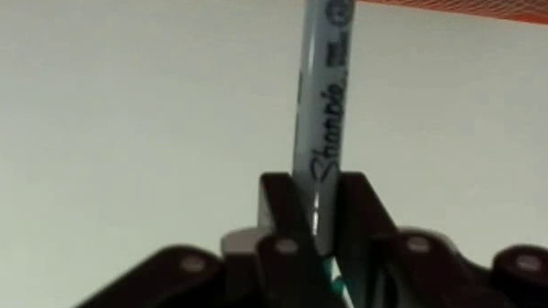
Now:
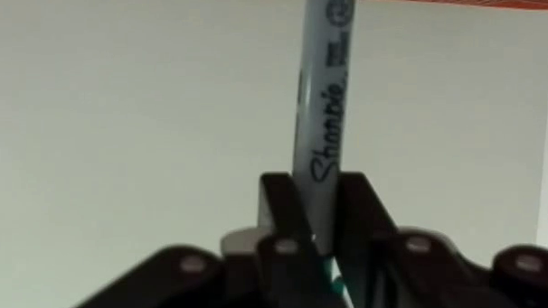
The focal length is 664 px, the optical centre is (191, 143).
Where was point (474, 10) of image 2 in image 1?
[486, 26]
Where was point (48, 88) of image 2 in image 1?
[65, 79]
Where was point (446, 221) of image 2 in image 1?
[457, 238]
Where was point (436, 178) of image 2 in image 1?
[448, 193]
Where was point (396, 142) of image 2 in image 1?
[409, 154]
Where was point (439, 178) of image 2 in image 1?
[450, 193]
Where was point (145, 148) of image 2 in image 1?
[159, 146]
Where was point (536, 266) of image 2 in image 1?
on the gripper
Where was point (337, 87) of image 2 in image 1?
on the gripper
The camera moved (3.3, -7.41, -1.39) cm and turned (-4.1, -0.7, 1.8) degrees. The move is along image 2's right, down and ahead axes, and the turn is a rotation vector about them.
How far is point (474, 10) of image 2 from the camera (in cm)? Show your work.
Same point in image 1: (486, 26)
Lens distortion: small
Corrected for the turn = (486, 26) rotated by (4.1, 0.7, -1.8) degrees = (496, -34)
Parallax in y = -34 − 10 = -44 px
Pixels from centre = -34 − 143 = -177 px
Depth = (focal length × move down − pixels from centre × move ahead) ÷ parallax = (664 × (-7.41) − (-177) × (-1.39)) ÷ (-44) = (-4920.24 − 246.03) ÷ (-44) = -5166.27 ÷ (-44) = 117.4 cm
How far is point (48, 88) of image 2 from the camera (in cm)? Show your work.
Same point in image 1: (65, 79)
Lens distortion: small
Corrected for the turn = (65, 79) rotated by (4.1, 0.7, -1.8) degrees = (70, 35)
Parallax in y = 35 − 88 = -53 px
Pixels from centre = 35 − 143 = -108 px
Depth = (focal length × move down − pixels from centre × move ahead) ÷ parallax = (664 × (-7.41) − (-108) × (-1.39)) ÷ (-53) = (-4920.24 − 150.12) ÷ (-53) = -5070.36 ÷ (-53) = 95.7 cm
